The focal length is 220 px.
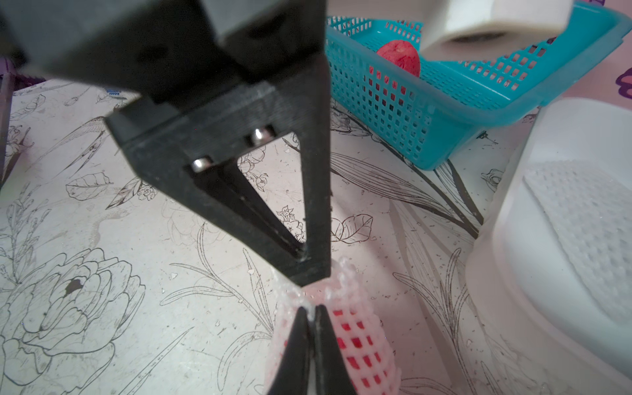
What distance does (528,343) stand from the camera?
0.506 feet

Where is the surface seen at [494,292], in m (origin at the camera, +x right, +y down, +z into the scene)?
(0.127, 0.064, 0.154)

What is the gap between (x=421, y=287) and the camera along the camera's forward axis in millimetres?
199

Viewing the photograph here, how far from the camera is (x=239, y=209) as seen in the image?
0.273ft

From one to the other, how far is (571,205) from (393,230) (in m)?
0.173

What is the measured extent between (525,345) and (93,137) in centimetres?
52.6

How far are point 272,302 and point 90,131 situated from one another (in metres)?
0.366

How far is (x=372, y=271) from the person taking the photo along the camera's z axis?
20.8 cm

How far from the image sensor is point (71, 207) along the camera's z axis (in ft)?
0.848

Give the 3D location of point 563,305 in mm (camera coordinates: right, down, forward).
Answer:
(213, 88, 187)

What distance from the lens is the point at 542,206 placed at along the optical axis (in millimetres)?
222

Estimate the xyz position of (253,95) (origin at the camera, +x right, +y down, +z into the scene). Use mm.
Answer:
(-15, -25, 60)

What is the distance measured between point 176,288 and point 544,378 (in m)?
0.301

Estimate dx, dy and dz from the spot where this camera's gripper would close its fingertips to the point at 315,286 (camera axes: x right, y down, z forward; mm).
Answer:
(1, -12, 5)

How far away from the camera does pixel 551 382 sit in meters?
0.161

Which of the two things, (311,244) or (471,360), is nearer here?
(311,244)

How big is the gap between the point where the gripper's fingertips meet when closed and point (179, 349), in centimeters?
15.2

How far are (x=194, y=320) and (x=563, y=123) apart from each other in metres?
0.403

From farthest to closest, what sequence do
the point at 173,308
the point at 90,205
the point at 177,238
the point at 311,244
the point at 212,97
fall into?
the point at 90,205
the point at 177,238
the point at 173,308
the point at 311,244
the point at 212,97

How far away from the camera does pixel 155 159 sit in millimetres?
65

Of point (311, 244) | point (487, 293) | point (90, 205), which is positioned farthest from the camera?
point (90, 205)

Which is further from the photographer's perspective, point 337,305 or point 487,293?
point 487,293

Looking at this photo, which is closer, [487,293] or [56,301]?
[487,293]

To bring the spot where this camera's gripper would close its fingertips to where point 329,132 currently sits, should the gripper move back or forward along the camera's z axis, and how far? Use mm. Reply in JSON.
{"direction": "back", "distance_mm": 27}

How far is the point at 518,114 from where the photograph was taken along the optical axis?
0.545ft

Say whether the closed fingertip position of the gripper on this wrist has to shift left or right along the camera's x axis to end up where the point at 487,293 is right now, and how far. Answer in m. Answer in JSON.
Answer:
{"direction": "right", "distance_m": 0.128}
